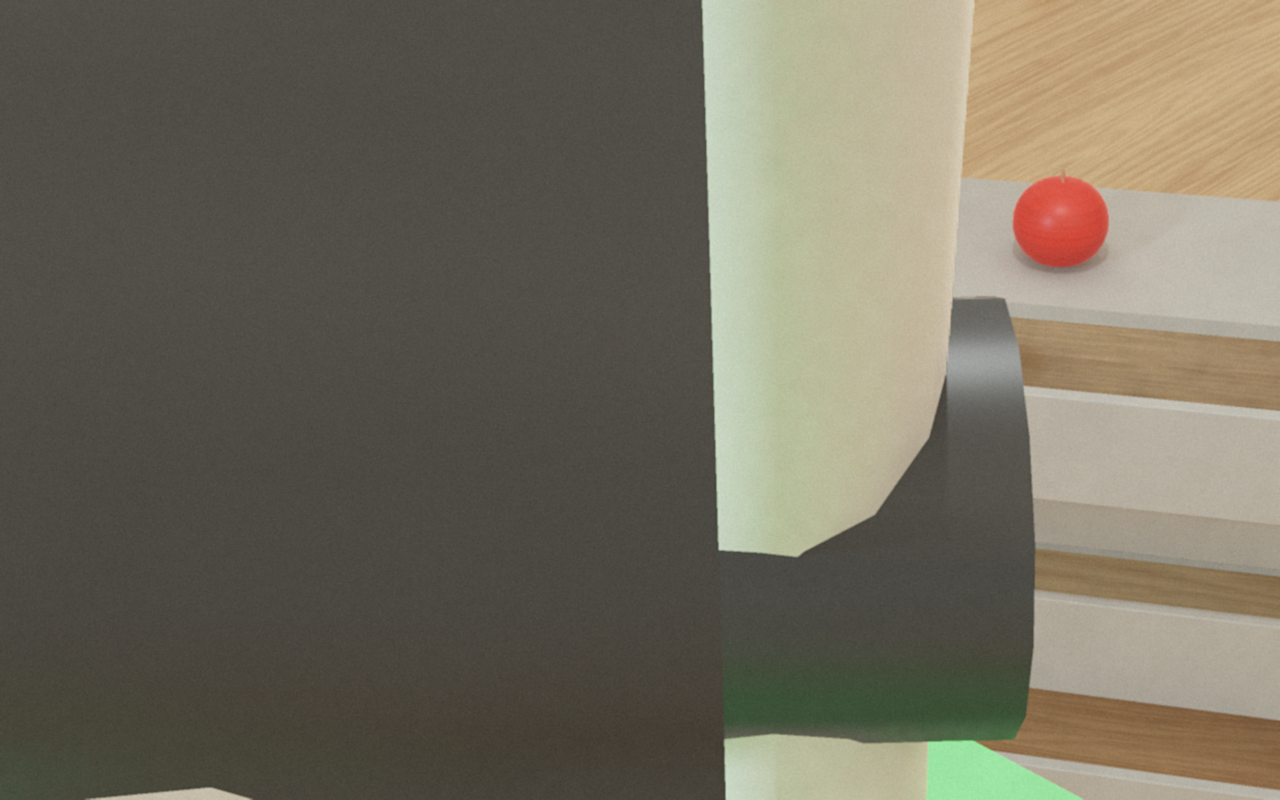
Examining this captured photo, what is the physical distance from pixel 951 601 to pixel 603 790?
23.1cm

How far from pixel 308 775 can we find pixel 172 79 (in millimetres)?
46

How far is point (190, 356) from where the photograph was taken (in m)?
0.14

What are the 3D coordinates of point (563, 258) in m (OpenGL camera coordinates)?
(-0.005, 0.009, -0.140)

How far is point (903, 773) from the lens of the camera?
1.370ft

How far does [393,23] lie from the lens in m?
0.15

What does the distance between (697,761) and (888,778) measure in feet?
0.90

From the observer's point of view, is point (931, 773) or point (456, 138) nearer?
point (456, 138)

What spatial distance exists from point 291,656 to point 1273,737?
1.83 m

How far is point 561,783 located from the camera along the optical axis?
0.490ft

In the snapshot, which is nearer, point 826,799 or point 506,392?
point 506,392

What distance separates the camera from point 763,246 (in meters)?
0.32

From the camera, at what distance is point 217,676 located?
14.4 cm

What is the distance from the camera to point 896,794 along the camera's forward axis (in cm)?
41.9

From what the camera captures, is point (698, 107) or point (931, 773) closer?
point (698, 107)

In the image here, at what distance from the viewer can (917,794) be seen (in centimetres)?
43.0

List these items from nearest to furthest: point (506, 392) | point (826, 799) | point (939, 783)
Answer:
point (506, 392) → point (826, 799) → point (939, 783)

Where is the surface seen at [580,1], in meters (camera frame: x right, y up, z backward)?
(-0.004, 0.026, -0.149)

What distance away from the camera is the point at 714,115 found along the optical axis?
1.010 ft

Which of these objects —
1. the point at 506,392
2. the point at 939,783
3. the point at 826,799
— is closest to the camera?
the point at 506,392

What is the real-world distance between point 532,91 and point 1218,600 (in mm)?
1801

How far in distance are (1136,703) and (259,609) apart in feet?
6.07

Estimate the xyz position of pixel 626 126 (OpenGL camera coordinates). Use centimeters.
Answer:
(-0.1, 1.7, -14.2)
